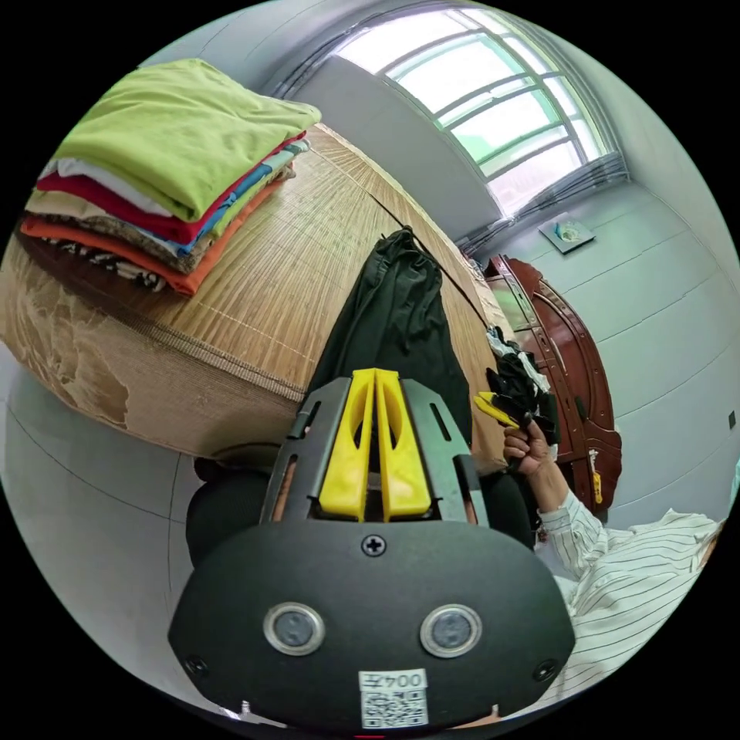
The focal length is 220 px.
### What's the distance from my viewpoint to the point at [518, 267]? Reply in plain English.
Close to 10.0 feet.

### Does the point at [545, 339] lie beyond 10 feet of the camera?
No.

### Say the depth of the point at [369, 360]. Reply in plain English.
The depth is 1.7 feet.

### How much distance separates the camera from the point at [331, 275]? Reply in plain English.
That's 1.8 feet.

